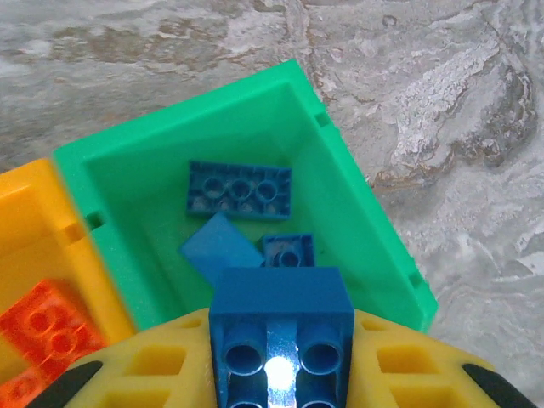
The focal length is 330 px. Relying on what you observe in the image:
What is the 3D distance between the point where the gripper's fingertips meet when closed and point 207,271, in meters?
0.095

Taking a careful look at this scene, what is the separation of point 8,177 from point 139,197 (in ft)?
0.257

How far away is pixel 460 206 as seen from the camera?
0.856ft

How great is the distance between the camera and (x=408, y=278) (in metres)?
0.156

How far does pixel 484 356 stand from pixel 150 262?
24.3 cm

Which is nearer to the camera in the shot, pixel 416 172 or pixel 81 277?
pixel 81 277

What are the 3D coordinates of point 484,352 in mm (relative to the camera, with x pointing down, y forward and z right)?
(109, 243, 153)

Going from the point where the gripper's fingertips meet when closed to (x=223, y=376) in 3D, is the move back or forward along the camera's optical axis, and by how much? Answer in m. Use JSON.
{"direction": "back", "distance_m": 0.022}

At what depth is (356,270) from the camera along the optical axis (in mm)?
196

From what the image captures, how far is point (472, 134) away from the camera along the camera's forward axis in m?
0.276

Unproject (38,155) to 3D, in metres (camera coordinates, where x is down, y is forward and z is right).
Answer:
(-0.031, 0.208, -0.150)

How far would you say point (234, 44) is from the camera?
0.248 m

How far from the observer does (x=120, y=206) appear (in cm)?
17.1

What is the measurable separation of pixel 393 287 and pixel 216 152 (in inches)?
4.91

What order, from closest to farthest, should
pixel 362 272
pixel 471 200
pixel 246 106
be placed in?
pixel 246 106, pixel 362 272, pixel 471 200

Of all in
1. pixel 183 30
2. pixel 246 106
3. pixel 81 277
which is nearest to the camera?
pixel 81 277

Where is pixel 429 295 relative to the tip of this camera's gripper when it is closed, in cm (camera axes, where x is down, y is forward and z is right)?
(0.8, 6.5, 7.2)

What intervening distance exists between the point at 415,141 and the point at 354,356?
0.234 metres

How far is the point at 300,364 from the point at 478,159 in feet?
0.885

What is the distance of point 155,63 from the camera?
0.234 m

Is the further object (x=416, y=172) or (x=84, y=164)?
(x=416, y=172)

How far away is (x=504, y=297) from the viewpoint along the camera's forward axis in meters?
0.254

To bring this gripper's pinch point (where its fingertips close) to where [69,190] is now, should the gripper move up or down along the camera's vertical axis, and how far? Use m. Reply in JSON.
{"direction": "up", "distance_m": 0.041}

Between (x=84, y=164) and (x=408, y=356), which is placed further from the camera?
(x=84, y=164)

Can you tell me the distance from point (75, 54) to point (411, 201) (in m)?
0.261

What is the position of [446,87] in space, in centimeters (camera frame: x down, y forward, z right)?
(-9.9, 28.0, 14.4)

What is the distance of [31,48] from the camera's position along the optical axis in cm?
21.9
